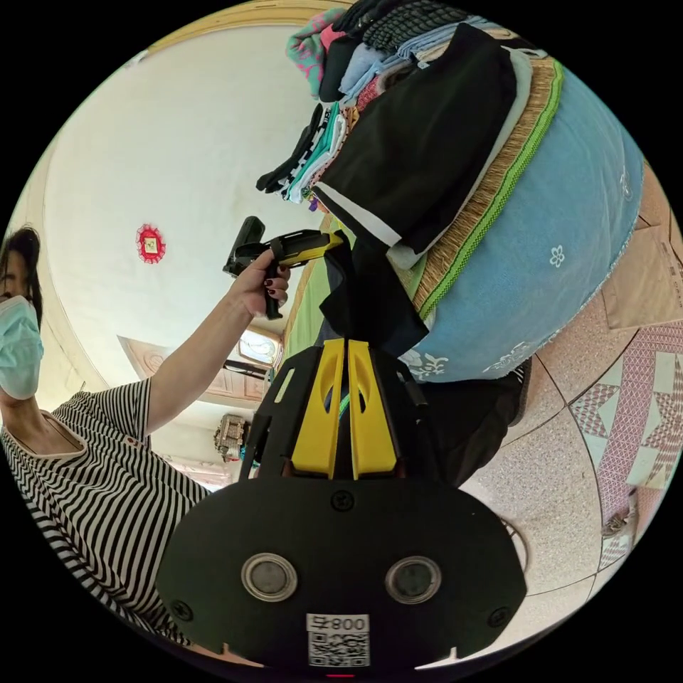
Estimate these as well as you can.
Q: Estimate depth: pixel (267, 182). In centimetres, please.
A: About 43.0 cm from the camera.
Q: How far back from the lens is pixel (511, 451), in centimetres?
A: Pixel (511, 451) sits about 45.9 cm away.
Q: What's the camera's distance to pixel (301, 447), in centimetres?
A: Roughly 6.4 cm from the viewpoint.
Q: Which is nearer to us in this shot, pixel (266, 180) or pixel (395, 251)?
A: Pixel (395, 251), I think.
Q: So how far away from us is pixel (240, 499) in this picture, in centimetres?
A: 4.2 cm or so.
